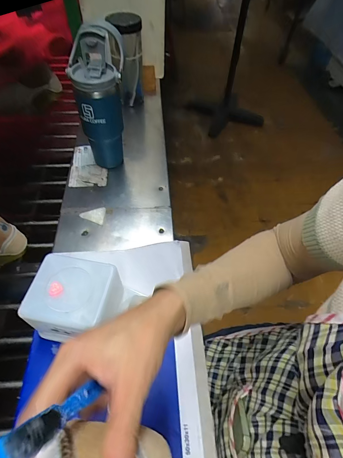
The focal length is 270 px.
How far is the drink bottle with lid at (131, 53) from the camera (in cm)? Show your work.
Edges: (122, 11), (137, 103)
Real size ≈ 25.2 cm
Apparent size = sqrt((137 - 122)^2 + (103 - 11)^2) = 93 px
Depth = focal length * real size / apparent size = 270 * 25.2 / 93 = 73.2 cm
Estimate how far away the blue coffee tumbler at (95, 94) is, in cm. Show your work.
Edges: (99, 20), (98, 166)
Real size ≈ 30.3 cm
Apparent size = sqrt((99 - 98)^2 + (166 - 20)^2) = 146 px
Depth = focal length * real size / apparent size = 270 * 30.3 / 146 = 56.0 cm
